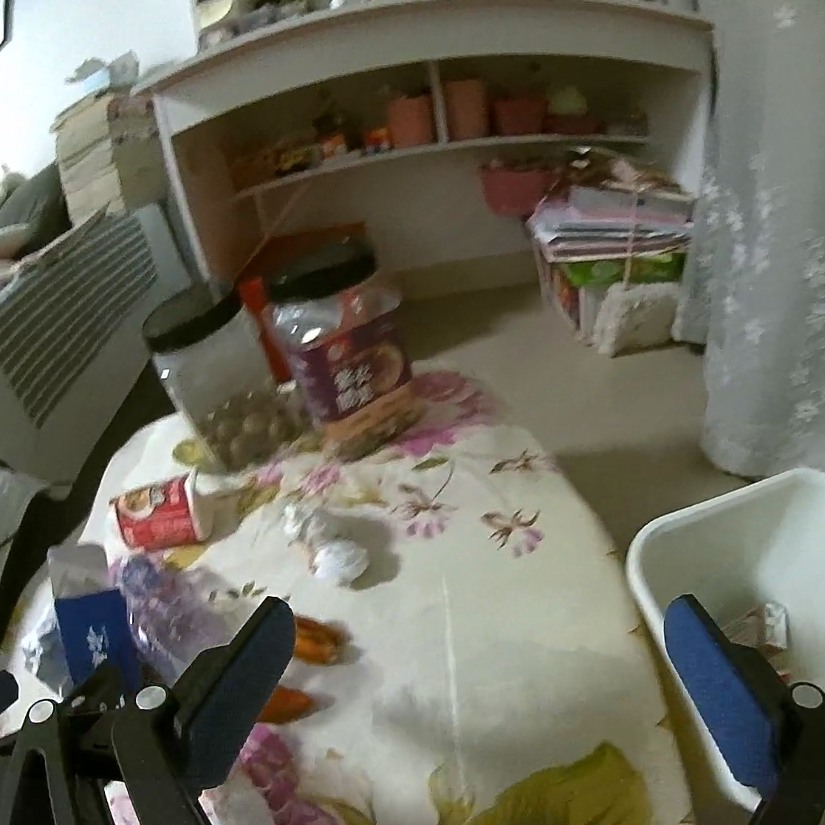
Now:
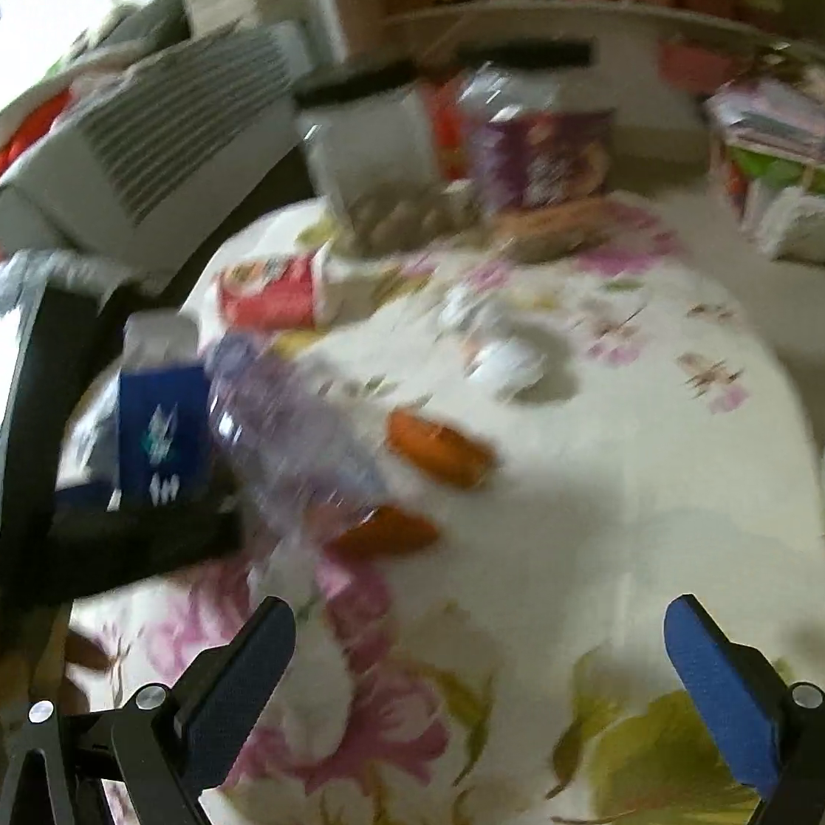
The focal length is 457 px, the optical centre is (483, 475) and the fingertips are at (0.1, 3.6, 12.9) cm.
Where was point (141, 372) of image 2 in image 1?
[70, 596]
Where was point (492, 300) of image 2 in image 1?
[317, 513]
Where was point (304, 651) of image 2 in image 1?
[235, 795]
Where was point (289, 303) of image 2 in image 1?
[174, 523]
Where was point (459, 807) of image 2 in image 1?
out of view
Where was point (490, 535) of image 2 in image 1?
[349, 695]
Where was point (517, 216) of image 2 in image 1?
[335, 423]
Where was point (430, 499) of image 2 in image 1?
[301, 676]
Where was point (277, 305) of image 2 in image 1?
[164, 526]
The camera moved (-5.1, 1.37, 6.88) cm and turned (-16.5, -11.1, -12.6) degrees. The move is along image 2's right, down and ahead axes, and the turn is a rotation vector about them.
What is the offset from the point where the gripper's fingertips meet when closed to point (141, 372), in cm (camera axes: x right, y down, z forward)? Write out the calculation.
In image 1: (70, 596)
Lens distortion: too large to triangulate
Depth by eye ≈ 18.7 cm
Right of the camera ≈ -18.1 cm
Down from the camera ≈ -5.5 cm
From the fingertips = (right, down, depth) − fingertips = (-18.1, -5.5, 18.7) − (0.1, 3.6, 12.9) = (-18.2, -9.1, 5.8) cm
Would the fingertips close on that exact spot? no
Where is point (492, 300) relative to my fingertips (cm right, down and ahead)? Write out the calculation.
In image 1: (317, 513)
Lens distortion: too large to triangulate
Depth by eye ≈ 22.7 cm
Right of the camera ≈ 0.5 cm
Down from the camera ≈ -9.2 cm
From the fingertips = (right, down, depth) − fingertips = (0.5, -9.2, 22.7) − (0.1, 3.6, 12.9) = (0.4, -12.8, 9.8) cm
Would the fingertips close on that exact spot? no
